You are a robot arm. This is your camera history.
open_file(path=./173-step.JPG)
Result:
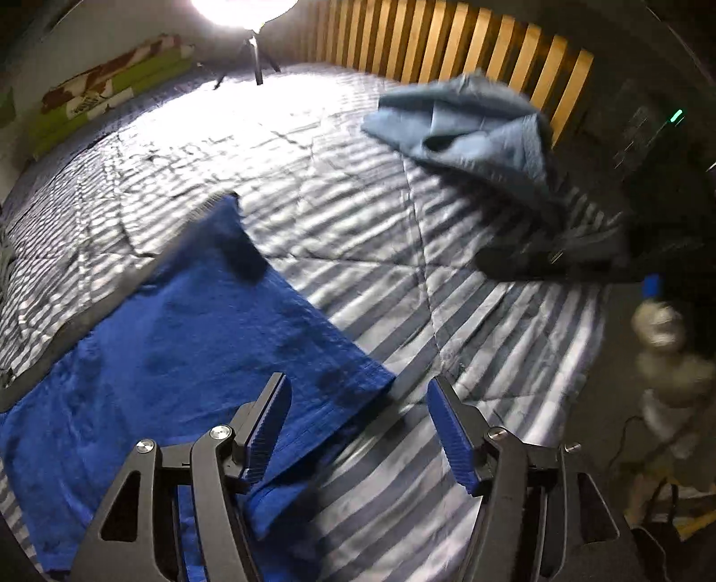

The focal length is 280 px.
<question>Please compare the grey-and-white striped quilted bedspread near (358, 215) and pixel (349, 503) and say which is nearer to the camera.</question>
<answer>pixel (349, 503)</answer>
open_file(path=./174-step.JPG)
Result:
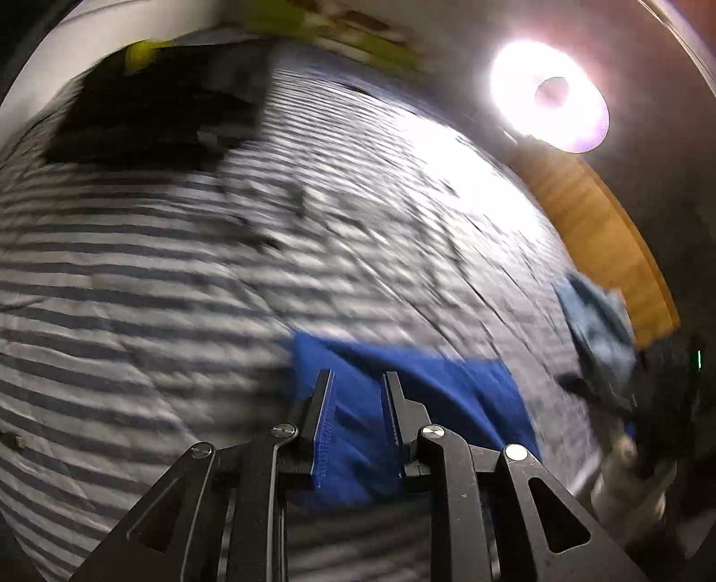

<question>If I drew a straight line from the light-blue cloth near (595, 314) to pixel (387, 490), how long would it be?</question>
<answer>about 0.562 metres</answer>
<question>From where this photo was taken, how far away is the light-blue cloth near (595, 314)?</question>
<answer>about 0.427 metres</answer>
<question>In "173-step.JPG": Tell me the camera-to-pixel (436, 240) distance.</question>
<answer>about 0.224 metres</answer>
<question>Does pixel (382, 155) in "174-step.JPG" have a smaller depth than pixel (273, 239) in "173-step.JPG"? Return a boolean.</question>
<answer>false</answer>
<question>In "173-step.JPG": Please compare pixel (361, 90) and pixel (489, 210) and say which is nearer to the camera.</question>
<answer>pixel (489, 210)</answer>
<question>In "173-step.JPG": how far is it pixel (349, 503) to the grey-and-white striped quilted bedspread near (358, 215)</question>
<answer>about 0.214 metres</answer>
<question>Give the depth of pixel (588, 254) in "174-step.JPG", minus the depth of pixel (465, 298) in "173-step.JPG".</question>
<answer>0.438 metres</answer>
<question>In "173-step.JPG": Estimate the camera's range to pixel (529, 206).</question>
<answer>about 0.216 metres</answer>
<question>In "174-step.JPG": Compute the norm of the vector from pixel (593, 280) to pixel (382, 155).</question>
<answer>about 0.741 metres</answer>
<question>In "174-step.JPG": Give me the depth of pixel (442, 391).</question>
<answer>about 0.205 metres</answer>
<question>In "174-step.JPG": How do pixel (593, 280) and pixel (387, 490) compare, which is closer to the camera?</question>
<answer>pixel (387, 490)</answer>
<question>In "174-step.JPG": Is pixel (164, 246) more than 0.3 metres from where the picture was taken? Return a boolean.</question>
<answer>false</answer>
